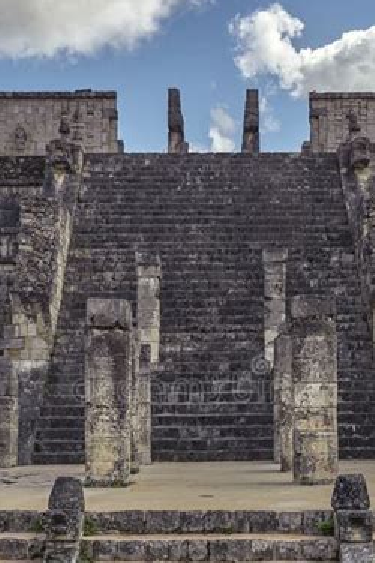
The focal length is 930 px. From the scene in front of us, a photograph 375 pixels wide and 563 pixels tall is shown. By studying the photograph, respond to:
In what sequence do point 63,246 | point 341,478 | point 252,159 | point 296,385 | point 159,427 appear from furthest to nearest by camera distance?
1. point 252,159
2. point 63,246
3. point 159,427
4. point 296,385
5. point 341,478

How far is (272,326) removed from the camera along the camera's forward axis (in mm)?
19399

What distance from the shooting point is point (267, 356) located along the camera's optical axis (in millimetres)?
18994

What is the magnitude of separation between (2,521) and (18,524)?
18 centimetres

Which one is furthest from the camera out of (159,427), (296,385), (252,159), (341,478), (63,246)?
(252,159)

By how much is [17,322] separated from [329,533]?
11566 millimetres

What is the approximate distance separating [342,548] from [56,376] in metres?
11.5

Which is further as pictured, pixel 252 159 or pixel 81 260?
pixel 252 159

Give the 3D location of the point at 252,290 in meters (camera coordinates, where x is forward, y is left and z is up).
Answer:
(20.77, -1.45, -0.20)

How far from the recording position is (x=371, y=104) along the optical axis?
34.9m

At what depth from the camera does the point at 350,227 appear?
74.1 ft

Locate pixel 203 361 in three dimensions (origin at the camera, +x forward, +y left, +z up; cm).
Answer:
(1903, -32, -162)

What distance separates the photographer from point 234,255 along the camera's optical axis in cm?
2190

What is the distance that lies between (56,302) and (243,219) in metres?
5.56

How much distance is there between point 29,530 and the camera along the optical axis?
884cm

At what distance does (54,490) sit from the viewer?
28.1 ft

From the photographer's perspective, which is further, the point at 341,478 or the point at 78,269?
the point at 78,269

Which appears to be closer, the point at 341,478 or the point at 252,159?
the point at 341,478

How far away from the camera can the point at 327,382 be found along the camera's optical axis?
40.7 feet

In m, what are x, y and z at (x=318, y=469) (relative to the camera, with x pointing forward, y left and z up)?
(11.95, -1.71, -2.43)

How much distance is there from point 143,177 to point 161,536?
17.4m

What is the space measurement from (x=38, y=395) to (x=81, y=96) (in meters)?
19.6

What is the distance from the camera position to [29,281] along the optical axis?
1951 cm
